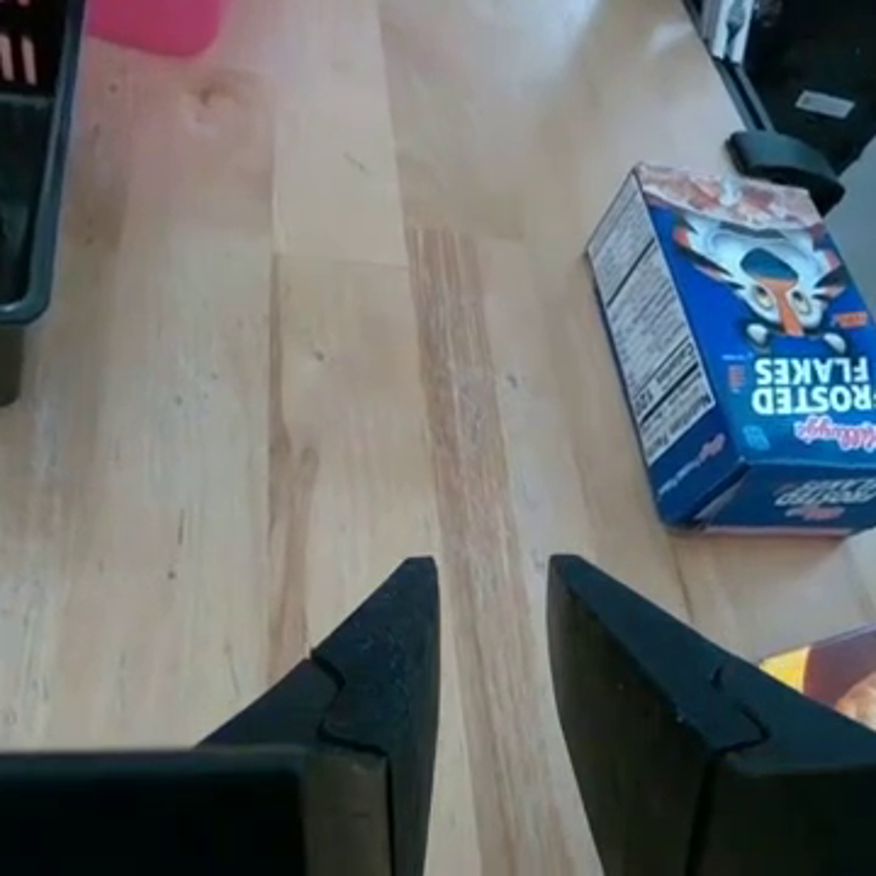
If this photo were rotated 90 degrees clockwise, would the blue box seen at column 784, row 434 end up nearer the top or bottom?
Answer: bottom
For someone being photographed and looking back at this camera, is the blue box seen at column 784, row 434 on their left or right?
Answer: left
